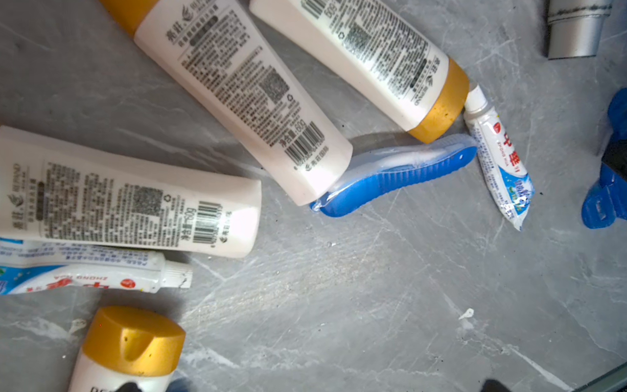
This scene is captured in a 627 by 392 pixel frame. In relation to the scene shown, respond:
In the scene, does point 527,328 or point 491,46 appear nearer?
point 491,46

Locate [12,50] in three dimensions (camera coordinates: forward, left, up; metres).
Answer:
(0.138, 0.120, 0.054)

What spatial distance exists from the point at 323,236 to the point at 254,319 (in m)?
0.060

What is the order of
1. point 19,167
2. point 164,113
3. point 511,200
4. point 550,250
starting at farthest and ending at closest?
point 550,250
point 511,200
point 164,113
point 19,167

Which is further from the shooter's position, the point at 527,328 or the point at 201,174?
the point at 527,328

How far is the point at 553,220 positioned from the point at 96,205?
0.992ft

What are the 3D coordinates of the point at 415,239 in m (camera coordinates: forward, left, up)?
(0.225, -0.066, -0.027)

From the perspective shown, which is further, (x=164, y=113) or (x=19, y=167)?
(x=164, y=113)

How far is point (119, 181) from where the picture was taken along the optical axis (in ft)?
0.442

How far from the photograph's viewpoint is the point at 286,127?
0.501 ft

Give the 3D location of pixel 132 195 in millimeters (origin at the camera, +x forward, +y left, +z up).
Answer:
(136, 72, 0)

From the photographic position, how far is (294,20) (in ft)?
0.492

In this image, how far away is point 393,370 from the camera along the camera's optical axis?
240mm

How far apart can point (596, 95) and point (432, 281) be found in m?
0.180

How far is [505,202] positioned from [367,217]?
10.2 cm

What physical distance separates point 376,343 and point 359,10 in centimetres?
18.8

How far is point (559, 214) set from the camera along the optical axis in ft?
0.881

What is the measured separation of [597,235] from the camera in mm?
290

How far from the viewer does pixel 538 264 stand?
0.272m

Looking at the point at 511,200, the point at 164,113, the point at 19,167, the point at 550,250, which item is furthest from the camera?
the point at 550,250

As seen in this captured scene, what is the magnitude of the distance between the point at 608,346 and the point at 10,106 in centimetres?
48.3

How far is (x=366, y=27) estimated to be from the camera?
15.7 cm

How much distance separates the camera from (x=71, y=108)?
14.8cm
